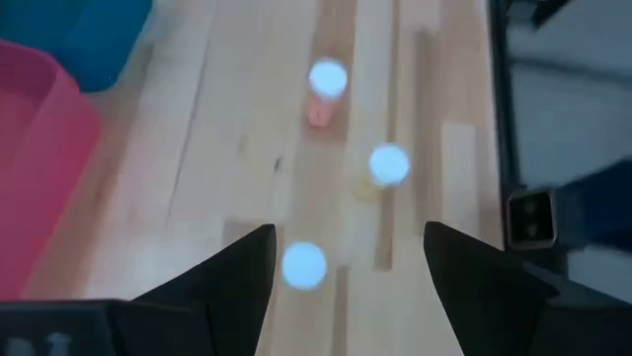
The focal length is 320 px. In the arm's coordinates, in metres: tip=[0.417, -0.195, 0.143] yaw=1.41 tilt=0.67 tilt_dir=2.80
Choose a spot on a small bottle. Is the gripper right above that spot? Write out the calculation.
Small bottle: pixel (328, 73)
Spot straight below the gripper: (317, 256)
Offset right in the image ≈ 0.007 m
Offset up in the image ≈ 0.125 m
Image right, in the arm's axes = (cos(yaw), sin(yaw)) = (cos(1.41), sin(1.41)) = (0.160, 0.987)
Image up, in the arm's axes = (-sin(yaw), cos(yaw)) = (-0.987, 0.160)
Move = offset right · image right + offset up · image up = 0.007 · (0.160, 0.987) + 0.125 · (-0.987, 0.160) = (-0.122, 0.027) m
Target = tip + move = (0.417, -0.195) + (-0.122, 0.027) = (0.295, -0.168) m
Length of the move = √((-0.122)² + 0.027²) = 0.125 m
Lined up (within 0.02 m)? 0.125 ≥ 0.02, so no
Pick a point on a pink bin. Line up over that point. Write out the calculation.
Pink bin: pixel (49, 119)
Spot straight below the gripper: (317, 256)
Offset right in the image ≈ -0.164 m
Offset up in the image ≈ 0.080 m
Image right, in the arm's axes = (cos(yaw), sin(yaw)) = (cos(1.41), sin(1.41)) = (0.160, 0.987)
Image up, in the arm's axes = (-sin(yaw), cos(yaw)) = (-0.987, 0.160)
Move = offset right · image right + offset up · image up = -0.164 · (0.160, 0.987) + 0.080 · (-0.987, 0.160) = (-0.105, -0.149) m
Target = tip + move = (0.417, -0.195) + (-0.105, -0.149) = (0.312, -0.344) m
Length of the move = √((-0.105)² + (-0.149)²) = 0.182 m
Already lined up (within 0.02 m)? 0.182 ≥ 0.02, so no
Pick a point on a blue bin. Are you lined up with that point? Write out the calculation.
Blue bin: pixel (84, 30)
Spot straight below the gripper: (317, 256)
Offset right in the image ≈ -0.159 m
Offset up in the image ≈ 0.147 m
Image right, in the arm's axes = (cos(yaw), sin(yaw)) = (cos(1.41), sin(1.41)) = (0.160, 0.987)
Image up, in the arm's axes = (-sin(yaw), cos(yaw)) = (-0.987, 0.160)
Move = offset right · image right + offset up · image up = -0.159 · (0.160, 0.987) + 0.147 · (-0.987, 0.160) = (-0.171, -0.133) m
Target = tip + move = (0.417, -0.195) + (-0.171, -0.133) = (0.246, -0.328) m
Length of the move = √((-0.171)² + (-0.133)²) = 0.217 m
Lined up (within 0.02 m)? 0.217 ≥ 0.02, so no
